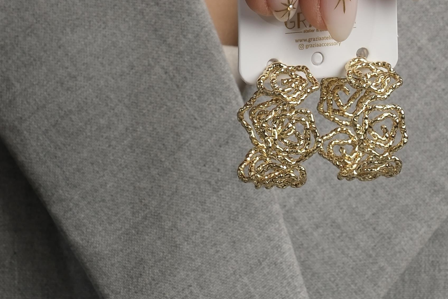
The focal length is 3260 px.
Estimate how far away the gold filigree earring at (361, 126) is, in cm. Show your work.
Opposite edges: (360, 57), (360, 180)
Physical size ≈ 3.3 cm
Apparent size = 180 - 57 = 123 px
Depth = focal length · physical size / apparent size = 3260 · 3.3 / 123 = 87.5 cm
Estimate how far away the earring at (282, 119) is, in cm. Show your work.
Opposite edges: (278, 62), (278, 187)
Physical size ≈ 3.3 cm
Apparent size = 187 - 62 = 125 px
Depth = focal length · physical size / apparent size = 3260 · 3.3 / 125 = 86.1 cm
